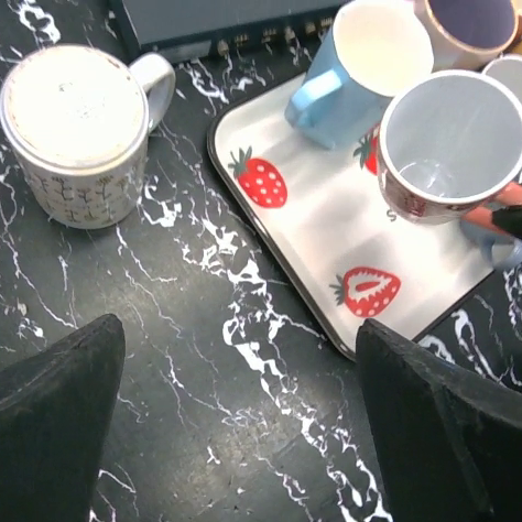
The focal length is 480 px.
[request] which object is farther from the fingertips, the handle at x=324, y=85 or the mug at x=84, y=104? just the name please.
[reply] the handle
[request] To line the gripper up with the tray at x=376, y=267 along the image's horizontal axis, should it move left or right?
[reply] right
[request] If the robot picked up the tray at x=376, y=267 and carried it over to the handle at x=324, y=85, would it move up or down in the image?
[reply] up
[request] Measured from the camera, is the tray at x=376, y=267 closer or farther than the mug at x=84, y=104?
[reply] farther
